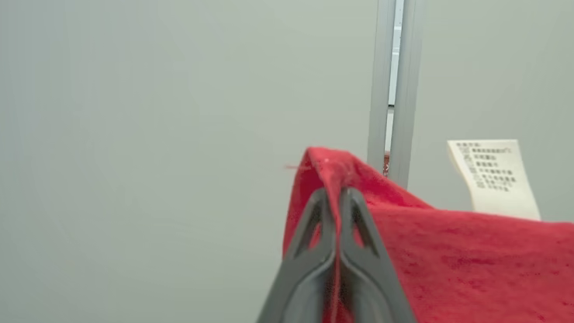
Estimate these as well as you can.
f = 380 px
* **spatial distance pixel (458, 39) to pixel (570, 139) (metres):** 0.29
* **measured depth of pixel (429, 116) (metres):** 0.66
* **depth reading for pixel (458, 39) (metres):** 0.64
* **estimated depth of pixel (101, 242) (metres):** 0.69
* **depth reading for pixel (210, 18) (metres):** 0.63
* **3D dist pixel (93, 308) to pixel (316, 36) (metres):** 0.63
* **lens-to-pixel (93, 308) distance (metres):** 0.70
